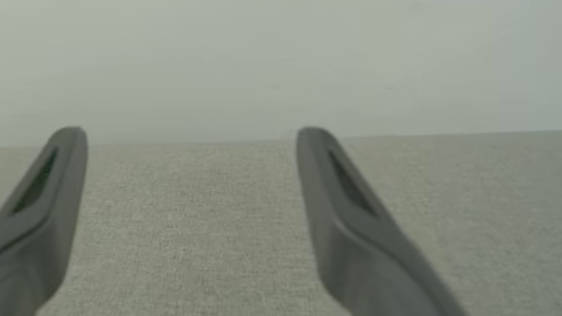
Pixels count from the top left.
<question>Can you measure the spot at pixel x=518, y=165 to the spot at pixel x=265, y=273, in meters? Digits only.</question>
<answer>0.235</answer>
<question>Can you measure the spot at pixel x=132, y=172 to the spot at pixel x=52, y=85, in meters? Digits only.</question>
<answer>0.298</answer>
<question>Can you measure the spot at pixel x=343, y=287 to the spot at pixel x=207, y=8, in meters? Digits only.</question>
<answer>0.564</answer>
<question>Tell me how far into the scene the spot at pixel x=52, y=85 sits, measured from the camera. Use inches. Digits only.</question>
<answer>25.4</answer>
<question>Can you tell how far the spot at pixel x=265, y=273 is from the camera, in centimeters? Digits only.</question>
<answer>31.9</answer>
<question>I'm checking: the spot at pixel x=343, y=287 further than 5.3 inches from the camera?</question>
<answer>nope</answer>
